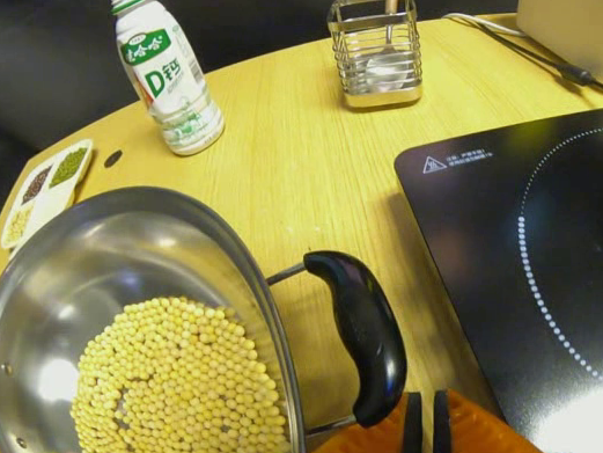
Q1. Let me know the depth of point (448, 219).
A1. That's 162 mm.

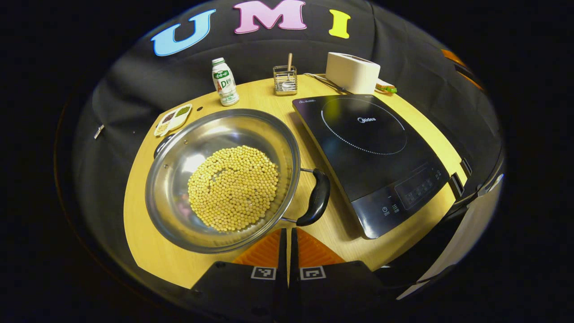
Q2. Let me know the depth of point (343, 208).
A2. That's 208 mm.

